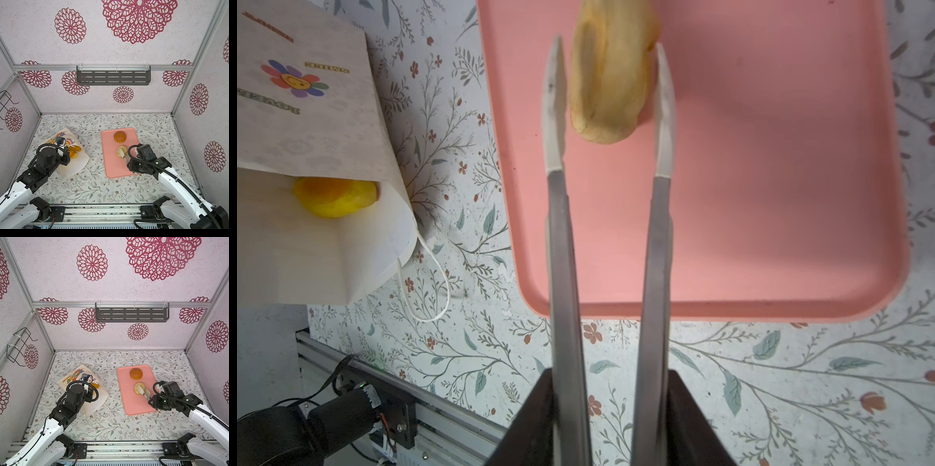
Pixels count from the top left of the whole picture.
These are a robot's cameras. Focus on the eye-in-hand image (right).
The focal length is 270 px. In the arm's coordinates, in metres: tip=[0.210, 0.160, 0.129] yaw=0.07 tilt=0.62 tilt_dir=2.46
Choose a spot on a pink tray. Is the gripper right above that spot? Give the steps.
Pink tray: at (769, 186)
Spot straight below the gripper: (609, 385)
Offset right in the image ≈ 0.054 m
Offset up in the image ≈ 0.073 m
Image right, in the arm's axes = (cos(yaw), sin(yaw)) = (cos(0.07), sin(0.07)) = (0.998, 0.070)
Image up, in the arm's axes = (-sin(yaw), cos(yaw)) = (-0.070, 0.998)
Move = offset right × image right + offset up × image up = 0.054 × (0.998, 0.070) + 0.073 × (-0.070, 0.998) = (0.049, 0.077) m
New position = tip + move = (0.210, 0.160) + (0.049, 0.077) = (0.259, 0.237) m
Distance to move = √(0.049² + 0.077²) = 0.091 m
Lined up (within 0.02 m)? 0.091 ≥ 0.02, so no
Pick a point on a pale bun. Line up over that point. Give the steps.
Pale bun: at (610, 90)
Spot straight below the gripper: (609, 385)
Offset right in the image ≈ -0.026 m
Offset up in the image ≈ 0.119 m
Image right, in the arm's axes = (cos(yaw), sin(yaw)) = (cos(0.07), sin(0.07)) = (0.998, 0.070)
Image up, in the arm's axes = (-sin(yaw), cos(yaw)) = (-0.070, 0.998)
Move = offset right × image right + offset up × image up = -0.026 × (0.998, 0.070) + 0.119 × (-0.070, 0.998) = (-0.034, 0.117) m
New position = tip + move = (0.210, 0.160) + (-0.034, 0.117) = (0.176, 0.277) m
Distance to move = √((-0.034)² + 0.117²) = 0.122 m
Lined up already (within 0.02 m)? 0.122 ≥ 0.02, so no
